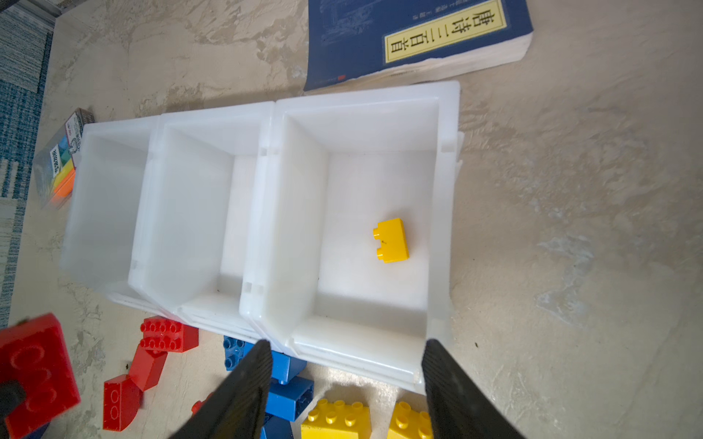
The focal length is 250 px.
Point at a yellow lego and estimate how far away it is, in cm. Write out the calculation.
Pixel: (335, 421)
Endpoints: (307, 418), (369, 418)
Apparent size = 369 - 307 = 62 px
True size ≈ 5.1 cm
Distance from the camera = focal length · true size / apparent size = 250 · 5.1 / 62 = 20.6 cm
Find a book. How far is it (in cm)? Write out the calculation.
Pixel: (379, 43)
Endpoints: (309, 45), (529, 45)
Apparent size = 529 - 309 = 220 px
True size ≈ 19.3 cm
Distance from the camera = focal length · true size / apparent size = 250 · 19.3 / 220 = 21.9 cm
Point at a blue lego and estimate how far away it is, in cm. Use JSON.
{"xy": [291, 397], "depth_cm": 20.4}
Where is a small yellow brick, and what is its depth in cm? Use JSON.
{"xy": [411, 426], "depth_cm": 18.0}
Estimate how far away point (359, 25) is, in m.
0.237
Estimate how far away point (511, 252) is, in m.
0.185
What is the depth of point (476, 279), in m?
0.191
